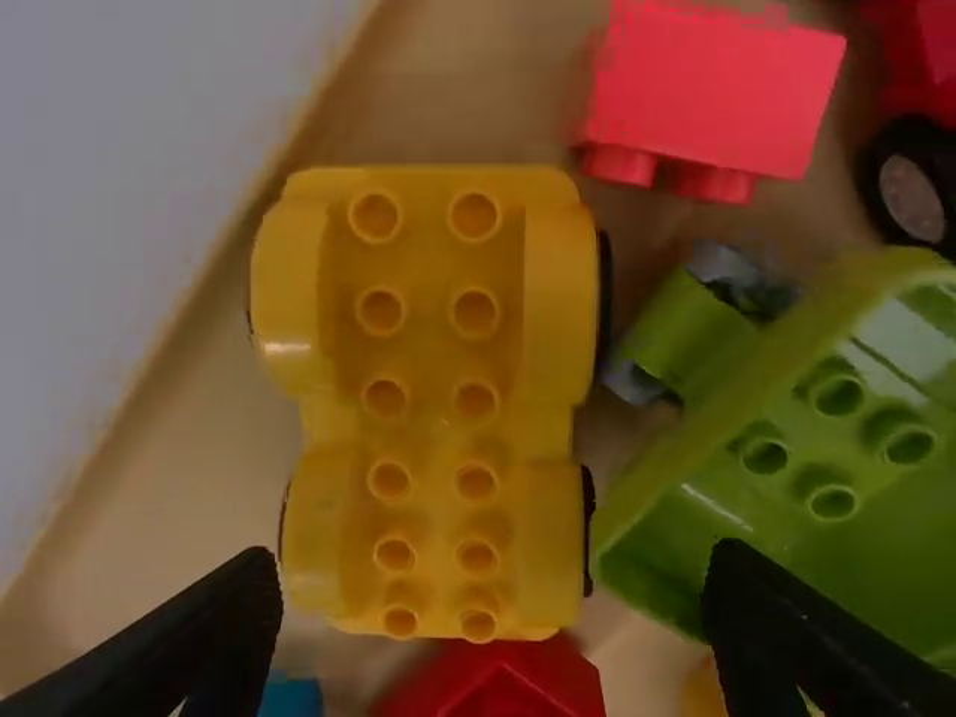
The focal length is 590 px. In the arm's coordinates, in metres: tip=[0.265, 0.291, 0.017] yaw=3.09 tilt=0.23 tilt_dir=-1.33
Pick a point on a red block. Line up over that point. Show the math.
Red block: pixel (508, 683)
Where the gripper would land: (497, 539)
Gap right in the picture ≈ 0.001 m
Gap up in the picture ≈ -0.044 m
Picture right, in the arm's axes = (cos(yaw), sin(yaw)) = (cos(3.09), sin(3.09)) = (-0.999, 0.052)
Picture up, in the arm's axes = (-sin(yaw), cos(yaw)) = (-0.052, -0.999)
Move = gap right × picture right + gap up × picture up = 0.001 × (-0.999, 0.052) + (-0.044) × (-0.052, -0.999) = (0.001, 0.044) m
New position = tip + move = (0.265, 0.291) + (0.001, 0.044) = (0.266, 0.335) m
Length of the move = √(0.001² + 0.044²) = 0.044 m
Lined up before the move (within 0.02 m)? 0.044 ≥ 0.02, so no
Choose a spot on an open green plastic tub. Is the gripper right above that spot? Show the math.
Open green plastic tub: pixel (859, 514)
Where the gripper would land: (497, 539)
Gap right in the picture ≈ 0.063 m
Gap up in the picture ≈ 0.007 m
Picture right, in the arm's axes = (cos(yaw), sin(yaw)) = (cos(3.09), sin(3.09)) = (-0.999, 0.052)
Picture up, in the arm's axes = (-sin(yaw), cos(yaw)) = (-0.052, -0.999)
Move = gap right × picture right + gap up × picture up = 0.063 × (-0.999, 0.052) + 0.007 × (-0.052, -0.999) = (-0.063, -0.004) m
New position = tip + move = (0.265, 0.291) + (-0.063, -0.004) = (0.202, 0.287) m
Length of the move = √((-0.063)² + (-0.004)²) = 0.063 m
Lined up (within 0.02 m)? 0.063 ≥ 0.02, so no
